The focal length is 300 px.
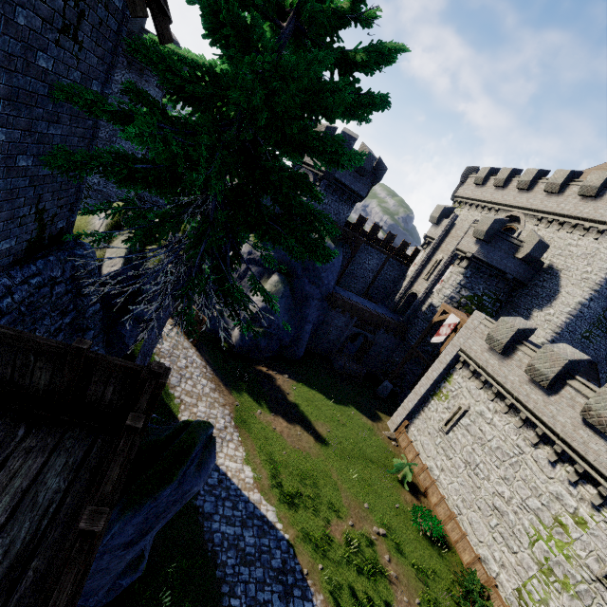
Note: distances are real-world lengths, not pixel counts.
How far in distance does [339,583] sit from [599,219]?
27711 mm

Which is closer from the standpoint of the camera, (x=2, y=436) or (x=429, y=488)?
(x=2, y=436)

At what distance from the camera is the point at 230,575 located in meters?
10.5

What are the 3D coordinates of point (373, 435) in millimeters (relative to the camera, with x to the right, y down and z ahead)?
(4913, 9325, 21391)

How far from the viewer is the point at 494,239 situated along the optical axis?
966 inches

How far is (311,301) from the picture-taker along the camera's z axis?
82.5ft

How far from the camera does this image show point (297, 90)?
14.0 feet

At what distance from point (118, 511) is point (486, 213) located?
3662 centimetres

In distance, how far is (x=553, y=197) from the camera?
25312 millimetres

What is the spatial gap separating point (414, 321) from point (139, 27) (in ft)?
112

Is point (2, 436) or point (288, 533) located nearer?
point (2, 436)

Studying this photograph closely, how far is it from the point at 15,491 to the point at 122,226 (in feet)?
29.0

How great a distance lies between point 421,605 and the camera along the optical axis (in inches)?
506

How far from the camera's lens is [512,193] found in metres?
29.2

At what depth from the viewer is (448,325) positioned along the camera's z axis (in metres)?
23.1

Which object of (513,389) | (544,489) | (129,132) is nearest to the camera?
(129,132)

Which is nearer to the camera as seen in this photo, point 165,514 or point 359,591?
point 165,514

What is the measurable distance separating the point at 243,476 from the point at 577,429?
15.1 m

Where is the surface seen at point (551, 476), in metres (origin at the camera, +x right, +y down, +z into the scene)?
(11.50, 8.02, 14.07)

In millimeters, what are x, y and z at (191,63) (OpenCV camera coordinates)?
(-3237, -6925, 8742)

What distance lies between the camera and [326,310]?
26.7m

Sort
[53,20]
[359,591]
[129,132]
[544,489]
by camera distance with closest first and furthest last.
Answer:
1. [129,132]
2. [53,20]
3. [359,591]
4. [544,489]

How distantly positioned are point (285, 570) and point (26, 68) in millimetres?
15376
